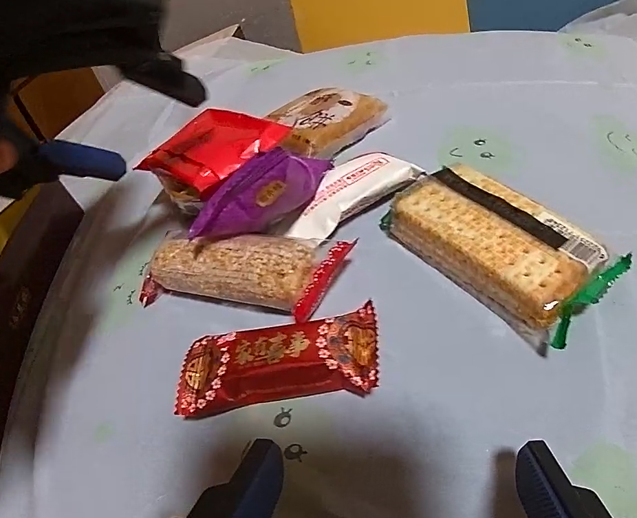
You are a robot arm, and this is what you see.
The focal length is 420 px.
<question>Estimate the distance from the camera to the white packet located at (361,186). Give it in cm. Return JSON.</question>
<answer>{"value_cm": 20.9}</answer>
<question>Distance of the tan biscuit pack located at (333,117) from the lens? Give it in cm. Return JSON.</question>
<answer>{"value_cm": 25.4}</answer>
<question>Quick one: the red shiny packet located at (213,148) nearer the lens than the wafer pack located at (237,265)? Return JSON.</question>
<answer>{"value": false}</answer>
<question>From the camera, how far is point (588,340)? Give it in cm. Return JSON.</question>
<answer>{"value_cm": 13.1}</answer>
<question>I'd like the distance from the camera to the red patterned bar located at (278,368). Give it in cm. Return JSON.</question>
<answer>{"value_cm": 14.5}</answer>
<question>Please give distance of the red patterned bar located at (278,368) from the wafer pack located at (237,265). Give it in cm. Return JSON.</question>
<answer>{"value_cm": 5.4}</answer>
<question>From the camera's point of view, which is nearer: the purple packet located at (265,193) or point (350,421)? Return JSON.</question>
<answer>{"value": "point (350,421)"}</answer>
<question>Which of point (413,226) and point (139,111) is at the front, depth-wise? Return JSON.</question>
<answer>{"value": "point (413,226)"}</answer>
